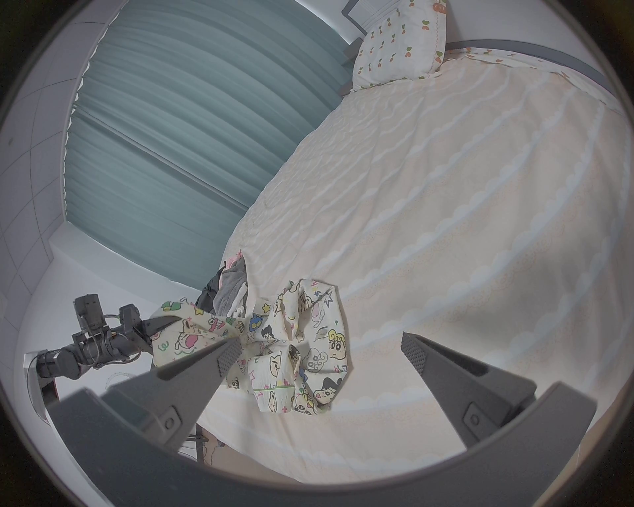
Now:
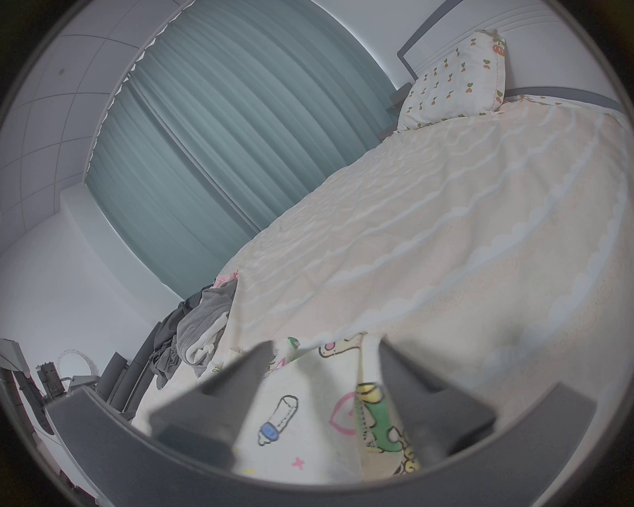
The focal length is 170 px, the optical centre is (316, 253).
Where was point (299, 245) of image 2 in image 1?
[283, 221]
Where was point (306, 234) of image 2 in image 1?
[287, 210]
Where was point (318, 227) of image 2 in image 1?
[294, 204]
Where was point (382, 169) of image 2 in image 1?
[337, 143]
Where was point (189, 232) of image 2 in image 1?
[183, 227]
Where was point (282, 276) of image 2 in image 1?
[276, 247]
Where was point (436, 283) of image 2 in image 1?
[350, 240]
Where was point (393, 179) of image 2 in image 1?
[342, 157]
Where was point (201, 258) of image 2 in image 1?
[201, 247]
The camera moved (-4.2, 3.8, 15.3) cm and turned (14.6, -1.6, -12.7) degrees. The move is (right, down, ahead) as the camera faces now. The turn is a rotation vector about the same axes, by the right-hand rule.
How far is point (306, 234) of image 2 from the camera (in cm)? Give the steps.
In image 1: (287, 210)
Lens distortion: small
Corrected for the turn = (287, 210) rotated by (-14.6, 1.6, 12.7) degrees = (298, 249)
Shift in y = 249 - 234 = 15 px
Pixels from centre = 249 - 253 = -4 px
Depth = (focal length × move down - pixels from centre × move ahead) / shift = (170 × 3.8 - (-4) × 15.3) / 15 = (646 - (-61.2)) / 15 = 707.2 / 15 = 47.1 cm
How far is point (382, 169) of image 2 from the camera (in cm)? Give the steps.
In image 1: (337, 143)
Lens distortion: too large to triangulate
Depth by eye ≈ 47.3 cm
